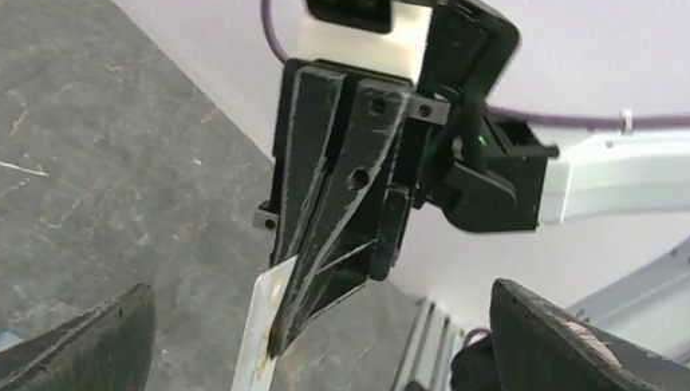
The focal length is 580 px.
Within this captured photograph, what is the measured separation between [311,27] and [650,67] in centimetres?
55.1

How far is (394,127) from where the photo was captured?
25.4 centimetres

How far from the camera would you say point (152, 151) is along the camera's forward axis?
0.606m

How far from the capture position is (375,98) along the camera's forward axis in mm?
258

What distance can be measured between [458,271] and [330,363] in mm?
313

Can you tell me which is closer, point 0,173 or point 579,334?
point 579,334

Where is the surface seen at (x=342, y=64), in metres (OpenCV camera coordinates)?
(-0.002, -0.061, 0.275)

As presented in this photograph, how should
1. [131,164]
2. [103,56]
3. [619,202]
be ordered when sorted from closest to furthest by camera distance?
1. [619,202]
2. [131,164]
3. [103,56]

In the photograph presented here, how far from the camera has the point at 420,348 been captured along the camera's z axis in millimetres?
718

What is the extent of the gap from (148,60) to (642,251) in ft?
2.219

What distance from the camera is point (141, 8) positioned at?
2.689ft

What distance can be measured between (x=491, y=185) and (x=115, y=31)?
579 mm

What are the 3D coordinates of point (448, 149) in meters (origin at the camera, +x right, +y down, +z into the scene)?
(0.061, -0.027, 0.348)

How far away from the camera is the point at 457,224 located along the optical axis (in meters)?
0.361

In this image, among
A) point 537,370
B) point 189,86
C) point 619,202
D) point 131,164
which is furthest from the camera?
point 189,86

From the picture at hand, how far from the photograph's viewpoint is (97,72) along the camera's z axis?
0.636 m

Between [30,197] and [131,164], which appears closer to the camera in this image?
[30,197]

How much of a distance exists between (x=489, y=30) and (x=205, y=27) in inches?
22.63

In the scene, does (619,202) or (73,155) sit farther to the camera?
(73,155)

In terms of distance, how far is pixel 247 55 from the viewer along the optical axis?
0.803m

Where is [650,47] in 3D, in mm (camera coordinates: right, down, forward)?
(348, -168, 675)

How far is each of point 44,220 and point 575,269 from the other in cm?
63.8

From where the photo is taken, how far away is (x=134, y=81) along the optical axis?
681mm
